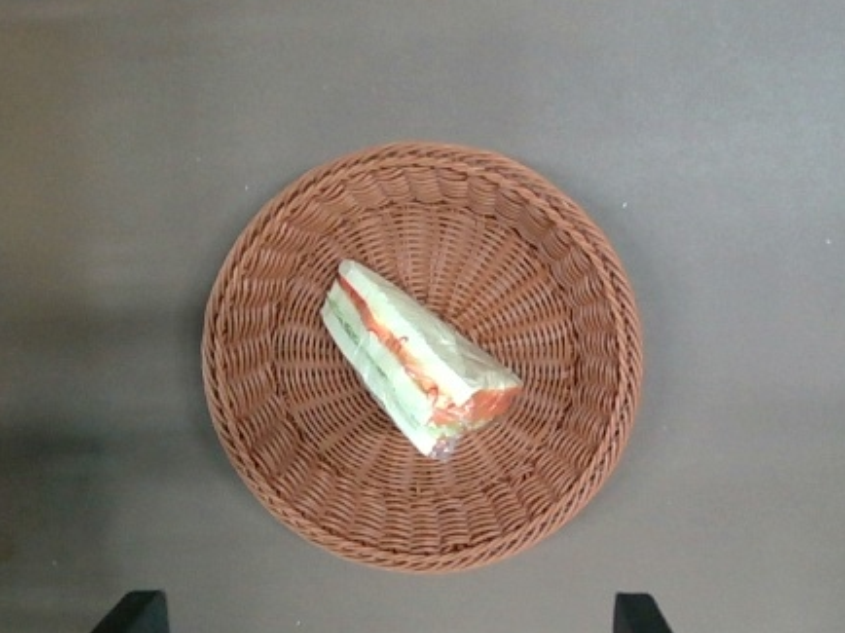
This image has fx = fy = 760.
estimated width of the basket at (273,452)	0.294 m
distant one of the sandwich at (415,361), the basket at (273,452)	The basket
